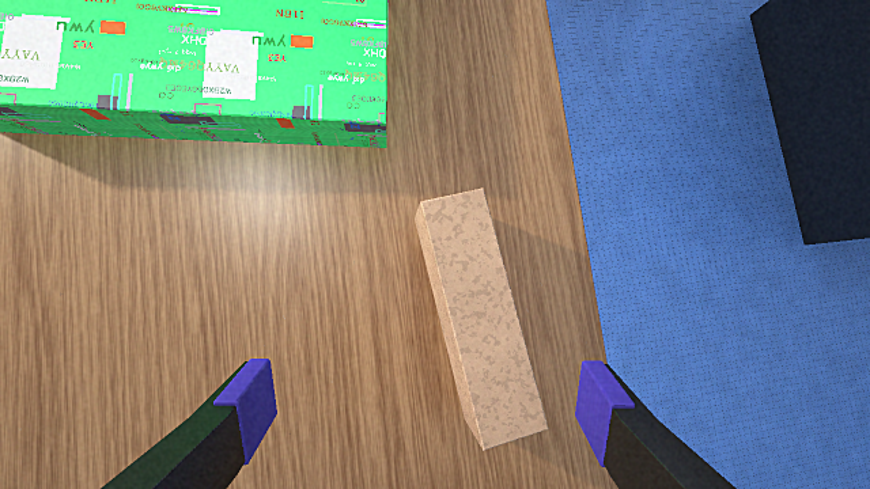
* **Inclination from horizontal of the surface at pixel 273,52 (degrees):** 0
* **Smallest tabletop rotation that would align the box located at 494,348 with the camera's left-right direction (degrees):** 76
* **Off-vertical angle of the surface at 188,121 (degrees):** 0
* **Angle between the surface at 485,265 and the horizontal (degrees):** 0
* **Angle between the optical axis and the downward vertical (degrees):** 10
